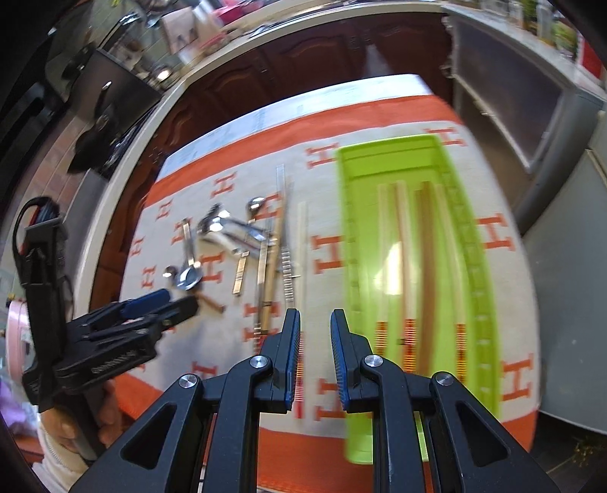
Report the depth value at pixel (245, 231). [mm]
The depth is 292 millimetres.

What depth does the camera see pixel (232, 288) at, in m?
Its depth is about 0.268 metres.

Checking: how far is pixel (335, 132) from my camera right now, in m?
I'd estimate 0.306 metres.

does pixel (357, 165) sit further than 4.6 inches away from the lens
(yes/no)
yes

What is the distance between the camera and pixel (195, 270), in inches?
The camera is 11.6 inches from pixel (195, 270).

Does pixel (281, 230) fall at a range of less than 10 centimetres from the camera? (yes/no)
no

